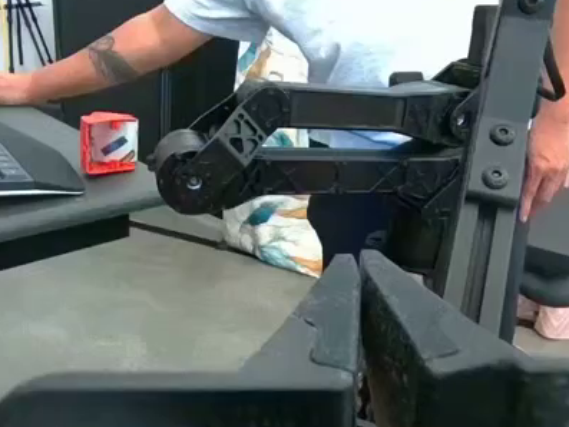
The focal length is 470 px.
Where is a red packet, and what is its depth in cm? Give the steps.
Pixel: (108, 128)
Edges: (109, 113), (109, 172)
Size in the image = 172 - 113 = 59 px
Actual size ≈ 5.9 cm
Depth = focal length * actual size / size in the image = 470 * 5.9 / 59 = 47.0 cm
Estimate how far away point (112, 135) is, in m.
0.460
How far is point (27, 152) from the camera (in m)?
0.445
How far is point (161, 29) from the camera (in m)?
0.719
